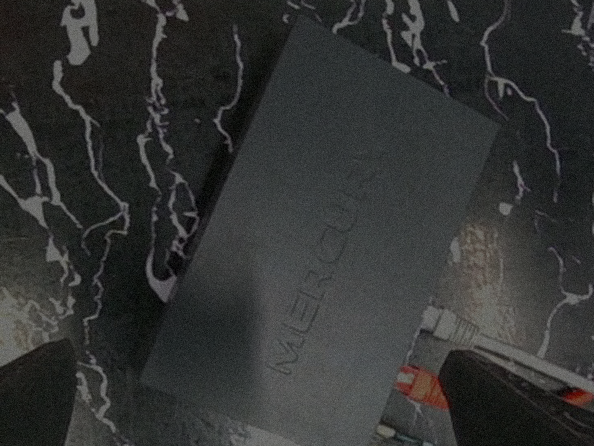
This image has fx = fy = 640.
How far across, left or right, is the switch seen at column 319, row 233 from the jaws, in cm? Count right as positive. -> +2.0
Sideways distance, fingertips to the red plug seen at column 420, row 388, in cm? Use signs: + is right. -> +6.6
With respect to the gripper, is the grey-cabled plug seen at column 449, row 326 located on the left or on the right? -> right
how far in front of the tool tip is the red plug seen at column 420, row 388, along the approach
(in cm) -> 6.2
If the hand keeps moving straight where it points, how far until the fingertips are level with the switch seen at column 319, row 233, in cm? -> 9.8
